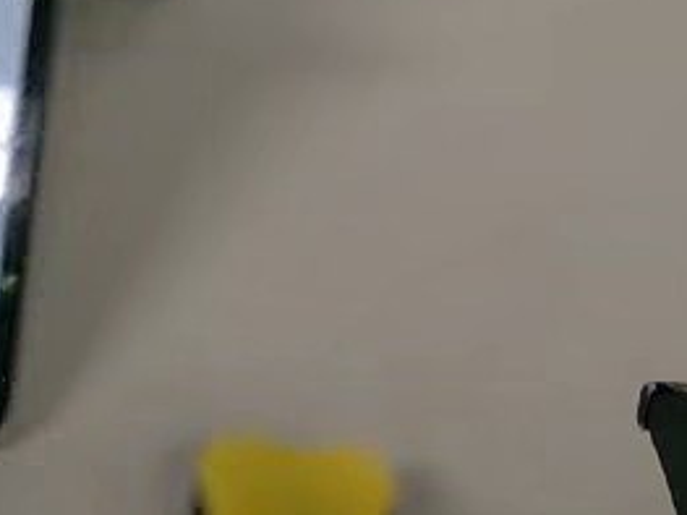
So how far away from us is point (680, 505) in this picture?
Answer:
Approximately 101mm.
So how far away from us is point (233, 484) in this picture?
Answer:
Approximately 184mm.
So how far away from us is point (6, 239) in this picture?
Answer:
Approximately 199mm.
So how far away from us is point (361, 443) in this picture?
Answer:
Approximately 208mm.
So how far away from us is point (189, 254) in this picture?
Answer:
Approximately 224mm.
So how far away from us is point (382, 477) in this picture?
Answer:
Approximately 189mm.
